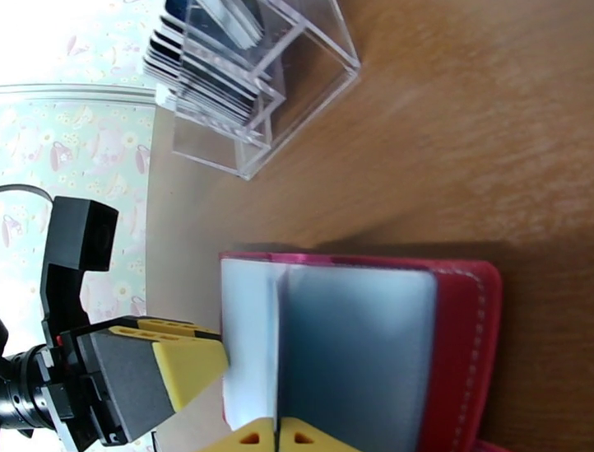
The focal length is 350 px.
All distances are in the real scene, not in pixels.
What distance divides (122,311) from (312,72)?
619 mm

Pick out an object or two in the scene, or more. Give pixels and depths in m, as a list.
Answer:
- wallet (466, 347): 0.066 m

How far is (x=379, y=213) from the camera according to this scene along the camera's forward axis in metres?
0.103

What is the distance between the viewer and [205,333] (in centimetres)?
17.2

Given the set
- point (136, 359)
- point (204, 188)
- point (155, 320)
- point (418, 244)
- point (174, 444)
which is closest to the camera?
point (418, 244)

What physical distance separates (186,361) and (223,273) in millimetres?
53

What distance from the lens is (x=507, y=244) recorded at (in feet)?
0.217

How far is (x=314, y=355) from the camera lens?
103mm

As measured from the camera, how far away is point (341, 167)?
0.120m

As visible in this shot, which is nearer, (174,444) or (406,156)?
(406,156)

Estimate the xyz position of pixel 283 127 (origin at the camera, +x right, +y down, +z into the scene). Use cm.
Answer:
(-0.6, -4.5, 15.5)

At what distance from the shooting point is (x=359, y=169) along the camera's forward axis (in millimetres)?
111

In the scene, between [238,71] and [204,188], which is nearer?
[238,71]

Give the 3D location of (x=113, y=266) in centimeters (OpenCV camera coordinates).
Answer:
(-35.6, 7.4, 60.6)

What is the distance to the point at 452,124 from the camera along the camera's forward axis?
8.0 centimetres

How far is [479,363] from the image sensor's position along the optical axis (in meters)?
0.064

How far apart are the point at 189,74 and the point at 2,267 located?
0.668 m

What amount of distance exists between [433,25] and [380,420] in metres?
0.110
